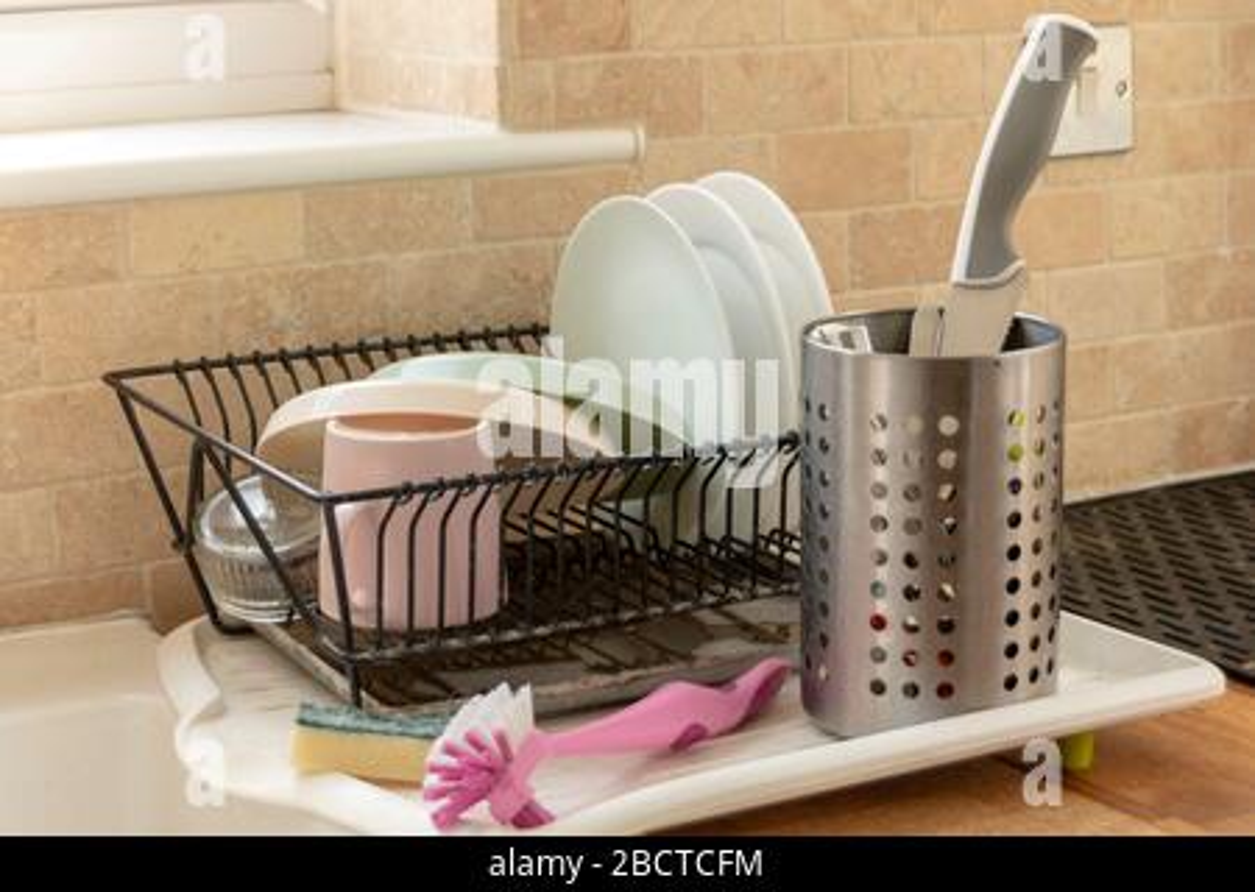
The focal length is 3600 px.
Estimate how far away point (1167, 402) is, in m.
2.155
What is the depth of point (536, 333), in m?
1.899
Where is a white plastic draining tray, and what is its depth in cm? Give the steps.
Pixel: (653, 790)
Opposite edges: (177, 748), (1222, 689)
Apparent size = sqrt((1222 - 177)^2 + (748 - 689)^2) = 1047 px
True size ≈ 47.5 cm
Distance from the camera = focal length * true size / apparent size = 3600 * 47.5 / 1047 = 163.3 cm
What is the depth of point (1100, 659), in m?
1.747
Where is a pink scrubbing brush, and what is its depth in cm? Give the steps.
Pixel: (520, 745)
Opposite edges: (428, 779), (787, 675)
Apparent size = sqrt((787 - 428)^2 + (779 - 675)^2) = 374 px
True size ≈ 16.2 cm
Distance from the camera = focal length * true size / apparent size = 3600 * 16.2 / 374 = 155.9 cm
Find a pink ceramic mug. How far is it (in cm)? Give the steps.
Pixel: (411, 519)
Opposite edges: (394, 416), (428, 628)
Apparent size = sqrt((428 - 394)^2 + (628 - 416)^2) = 215 px
True size ≈ 10.0 cm
Distance from the camera = focal length * true size / apparent size = 3600 * 10.0 / 215 = 167.4 cm
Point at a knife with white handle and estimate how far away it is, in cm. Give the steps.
Pixel: (1008, 188)
Opposite edges: (955, 355), (1063, 15)
Apparent size = sqrt((1063 - 955)^2 + (355 - 15)^2) = 357 px
True size ≈ 16.0 cm
Distance from the camera = focal length * true size / apparent size = 3600 * 16.0 / 357 = 161.3 cm
